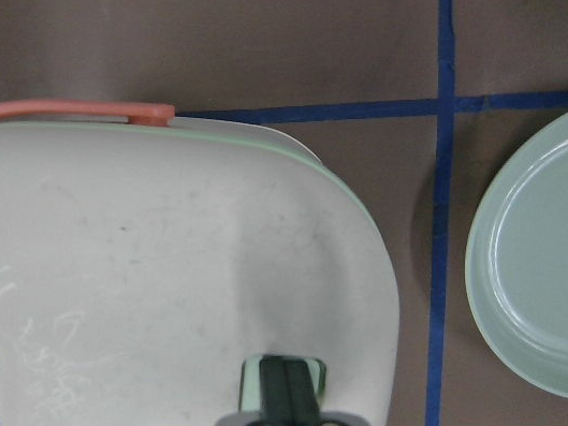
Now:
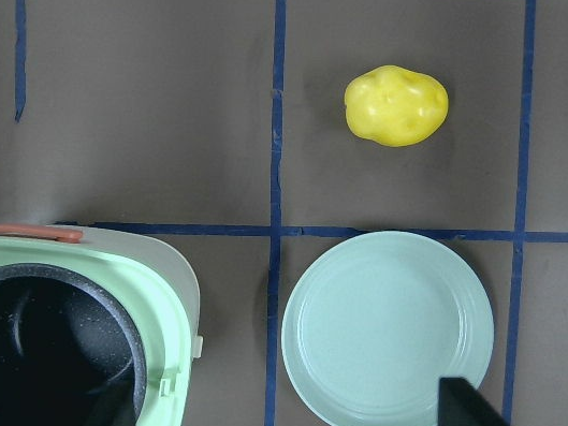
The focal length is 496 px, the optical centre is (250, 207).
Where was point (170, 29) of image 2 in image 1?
out of view
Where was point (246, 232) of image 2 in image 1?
[399, 110]
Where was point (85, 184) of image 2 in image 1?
[148, 54]
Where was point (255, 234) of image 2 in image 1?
[412, 113]
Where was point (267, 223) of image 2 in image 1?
[433, 94]
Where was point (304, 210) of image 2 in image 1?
[492, 69]
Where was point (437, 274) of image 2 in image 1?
out of view
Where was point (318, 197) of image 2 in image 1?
[516, 46]
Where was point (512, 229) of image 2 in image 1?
out of view
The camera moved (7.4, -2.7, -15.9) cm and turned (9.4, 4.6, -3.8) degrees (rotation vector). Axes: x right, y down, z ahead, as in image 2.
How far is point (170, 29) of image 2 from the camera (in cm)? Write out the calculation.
In image 1: out of view, so can't triangulate
Depth: about 46.9 cm
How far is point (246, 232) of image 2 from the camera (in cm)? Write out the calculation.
In image 1: (399, 110)
Lens distortion: small
Without the rotation = (399, 110) rotated by (-9.4, -4.6, 3.8) degrees = (358, 202)
Shift in x = 358 - 246 = 112 px
Pixels from centre = 358 - 250 = 108 px
Depth = (focal length * move right - pixels from centre * move ahead) / shift = (496 * 7.4 - 108 * (-15.9)) / 112 = (3670.4 - (-1717.2)) / 112 = 5387.6 / 112 = 48.1 cm
